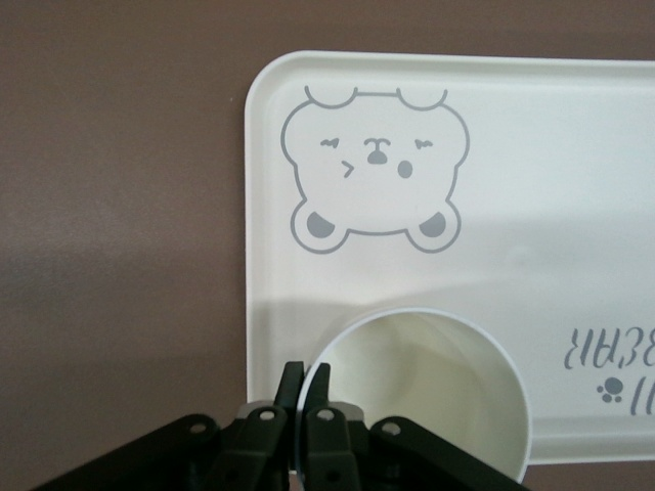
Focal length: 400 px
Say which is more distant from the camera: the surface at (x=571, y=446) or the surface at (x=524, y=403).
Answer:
surface at (x=571, y=446)
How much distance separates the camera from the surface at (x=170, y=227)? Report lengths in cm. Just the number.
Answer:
21.2
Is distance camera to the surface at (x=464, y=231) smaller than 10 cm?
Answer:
nope
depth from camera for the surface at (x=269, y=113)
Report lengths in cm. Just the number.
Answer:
21.0
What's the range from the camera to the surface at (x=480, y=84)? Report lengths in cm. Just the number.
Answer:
21.9
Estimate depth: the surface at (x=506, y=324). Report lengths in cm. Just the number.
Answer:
22.4
